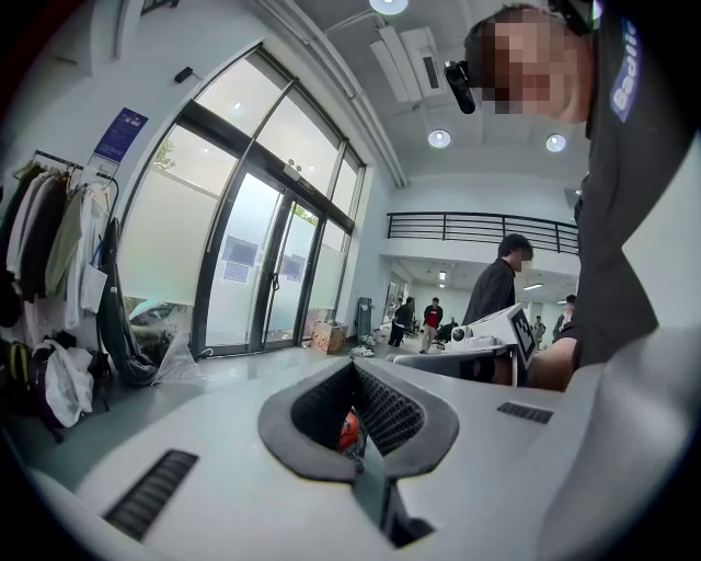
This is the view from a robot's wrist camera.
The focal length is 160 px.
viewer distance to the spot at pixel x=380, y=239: 4.4 m
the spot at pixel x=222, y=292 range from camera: 1.7 m
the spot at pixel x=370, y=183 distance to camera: 3.8 m
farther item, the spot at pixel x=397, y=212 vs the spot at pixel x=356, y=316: the spot at pixel x=397, y=212
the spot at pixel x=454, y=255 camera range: 3.6 m
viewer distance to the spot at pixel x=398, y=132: 3.4 m
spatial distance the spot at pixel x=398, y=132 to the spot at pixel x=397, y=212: 2.2 m
